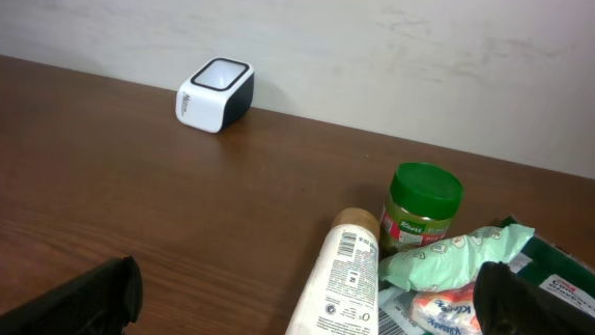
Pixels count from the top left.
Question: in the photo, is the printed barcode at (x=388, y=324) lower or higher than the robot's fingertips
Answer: lower

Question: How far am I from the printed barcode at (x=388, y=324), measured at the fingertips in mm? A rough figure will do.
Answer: 206 mm

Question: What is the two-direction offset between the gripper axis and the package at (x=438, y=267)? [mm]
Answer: right by 108 mm, down by 115 mm

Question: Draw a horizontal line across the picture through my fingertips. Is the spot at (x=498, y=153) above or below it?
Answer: above

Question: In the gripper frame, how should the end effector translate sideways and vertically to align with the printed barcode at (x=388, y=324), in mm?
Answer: right by 70 mm, down by 158 mm

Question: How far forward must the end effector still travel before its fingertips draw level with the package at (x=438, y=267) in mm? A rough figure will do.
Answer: 131 mm

